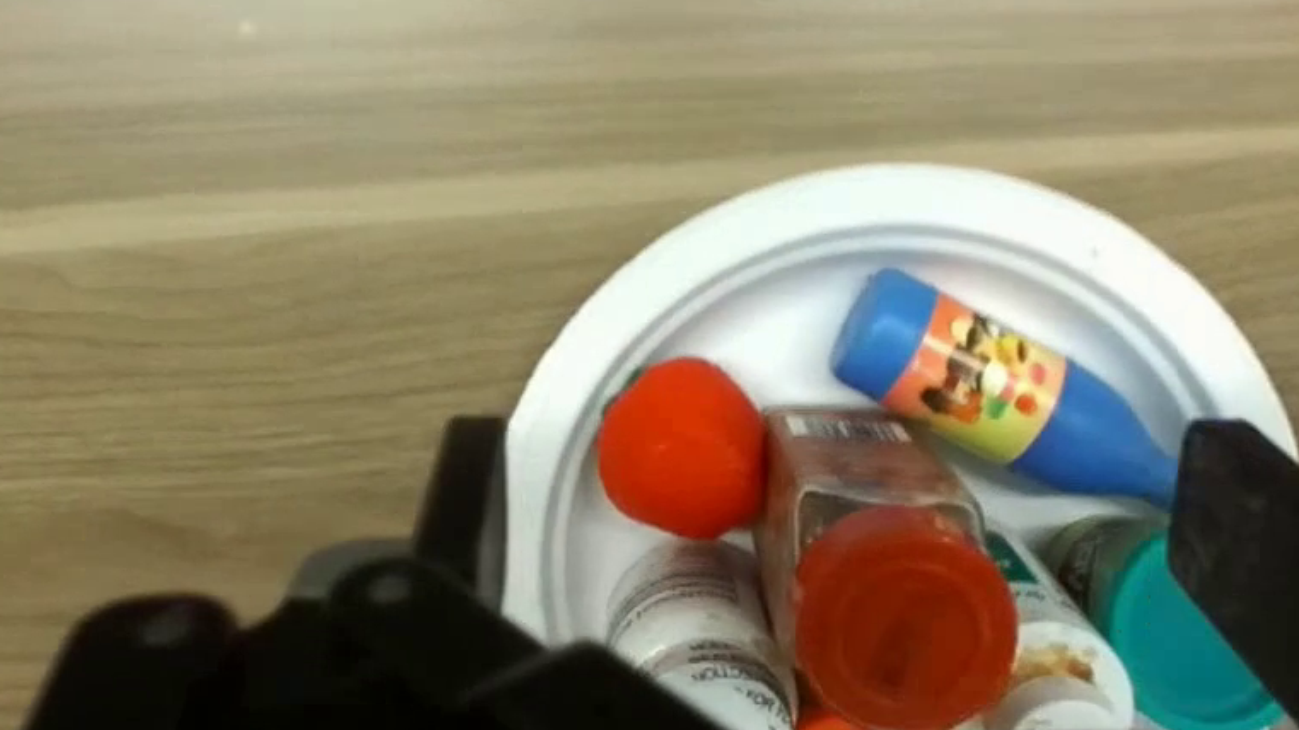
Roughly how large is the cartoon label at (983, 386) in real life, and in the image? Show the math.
Actual size ≈ 3.6 cm
Opposite edges: (917, 351), (1047, 420)
Size in pixels = √((1047 − 917)² + (420 − 351)²) = 147 px
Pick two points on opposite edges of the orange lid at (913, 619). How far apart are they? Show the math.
Actual size ≈ 4.2 cm
Opposite edges: (796, 619), (1016, 619)
Size in pixels = 1016 − 796 = 220 px
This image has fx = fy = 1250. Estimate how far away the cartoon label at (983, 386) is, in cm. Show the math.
Distance from the camera = focal length × actual size ÷ size in pixels = 1250 × 3.6 ÷ 147 = 30.6 cm
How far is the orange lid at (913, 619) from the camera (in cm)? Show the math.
Distance from the camera = focal length × actual size ÷ size in pixels = 1250 × 4.2 ÷ 220 = 23.9 cm
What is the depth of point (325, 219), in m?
0.342
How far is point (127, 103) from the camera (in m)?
0.339
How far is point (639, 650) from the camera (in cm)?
27.8
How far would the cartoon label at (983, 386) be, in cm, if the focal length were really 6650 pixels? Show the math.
Distance from the camera = focal length × actual size ÷ size in pixels = 6650 × 3.6 ÷ 147 = 162.9 cm
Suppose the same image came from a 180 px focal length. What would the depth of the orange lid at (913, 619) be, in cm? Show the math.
Distance from the camera = focal length × actual size ÷ size in pixels = 180 × 4.2 ÷ 220 = 3.4 cm
